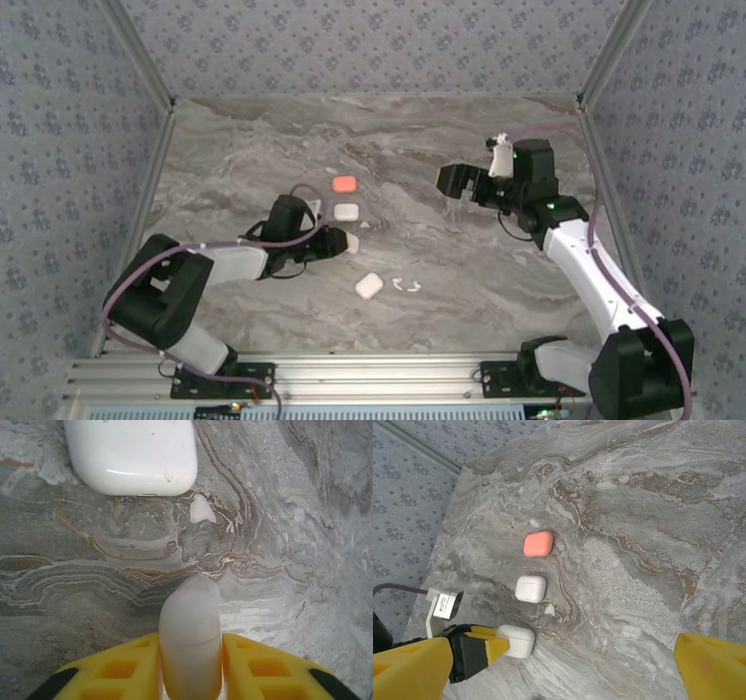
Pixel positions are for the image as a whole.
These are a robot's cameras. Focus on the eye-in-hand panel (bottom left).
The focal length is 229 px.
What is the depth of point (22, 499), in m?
0.081
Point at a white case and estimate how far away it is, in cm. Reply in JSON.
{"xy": [134, 456], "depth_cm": 8.9}
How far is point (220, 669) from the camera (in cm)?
7.6
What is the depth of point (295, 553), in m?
0.215
